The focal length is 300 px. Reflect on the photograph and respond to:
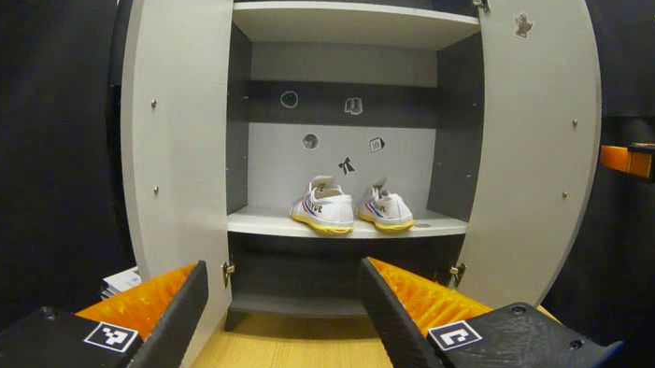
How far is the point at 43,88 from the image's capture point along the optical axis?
1.671 feet

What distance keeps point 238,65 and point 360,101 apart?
1.012ft

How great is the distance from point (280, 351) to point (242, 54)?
72.8 centimetres

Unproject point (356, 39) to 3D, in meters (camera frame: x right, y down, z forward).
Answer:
(0.075, -0.369, 0.608)

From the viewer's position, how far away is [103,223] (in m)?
0.804

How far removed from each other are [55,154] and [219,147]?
0.640 meters

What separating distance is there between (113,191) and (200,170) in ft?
2.373

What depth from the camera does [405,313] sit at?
0.338 feet

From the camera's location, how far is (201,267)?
0.141 m

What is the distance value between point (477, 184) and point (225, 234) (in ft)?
1.501

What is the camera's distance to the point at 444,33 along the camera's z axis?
0.497m

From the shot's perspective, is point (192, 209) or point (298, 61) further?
point (298, 61)

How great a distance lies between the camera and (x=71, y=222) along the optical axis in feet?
2.229

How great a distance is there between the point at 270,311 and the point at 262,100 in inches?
21.45

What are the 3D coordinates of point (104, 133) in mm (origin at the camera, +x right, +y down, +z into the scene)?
(-726, -160, 765)

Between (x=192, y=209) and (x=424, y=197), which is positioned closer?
(x=192, y=209)

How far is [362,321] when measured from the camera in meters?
0.650

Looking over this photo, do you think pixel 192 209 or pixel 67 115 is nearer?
pixel 192 209

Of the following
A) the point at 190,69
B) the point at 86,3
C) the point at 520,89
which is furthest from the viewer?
the point at 86,3

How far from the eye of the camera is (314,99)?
2.283ft

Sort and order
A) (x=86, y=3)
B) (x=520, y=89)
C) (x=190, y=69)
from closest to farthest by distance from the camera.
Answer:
(x=190, y=69)
(x=520, y=89)
(x=86, y=3)

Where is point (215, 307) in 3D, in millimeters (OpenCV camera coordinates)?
(-185, 256, 460)

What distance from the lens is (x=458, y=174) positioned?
1.925 ft
